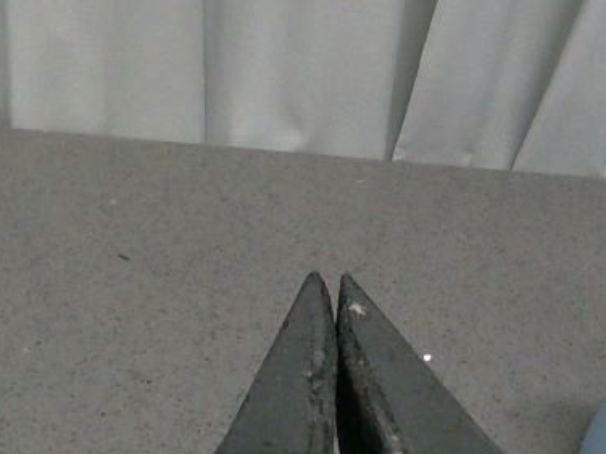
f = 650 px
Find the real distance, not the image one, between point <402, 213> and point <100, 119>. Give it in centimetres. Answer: approximately 31.5 centimetres
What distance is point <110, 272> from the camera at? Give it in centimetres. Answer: approximately 49.3 centimetres
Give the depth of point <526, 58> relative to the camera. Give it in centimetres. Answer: approximately 60.8 centimetres
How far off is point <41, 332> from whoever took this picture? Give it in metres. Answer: approximately 0.440 metres
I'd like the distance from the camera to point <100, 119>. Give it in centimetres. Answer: approximately 63.9 centimetres
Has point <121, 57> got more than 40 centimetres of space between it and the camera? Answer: yes
